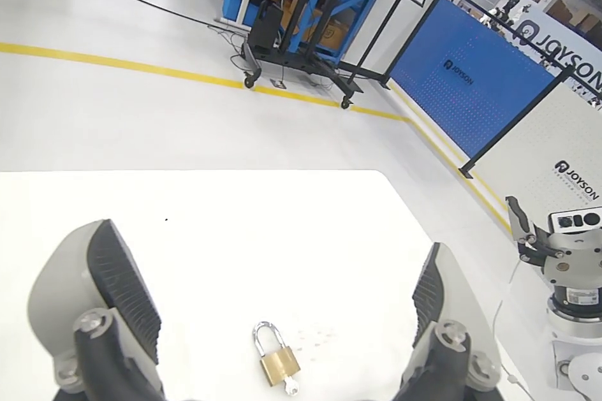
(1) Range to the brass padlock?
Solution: approximately 0.374 meters
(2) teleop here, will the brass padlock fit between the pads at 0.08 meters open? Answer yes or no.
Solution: yes
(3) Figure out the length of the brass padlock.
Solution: approximately 0.097 meters
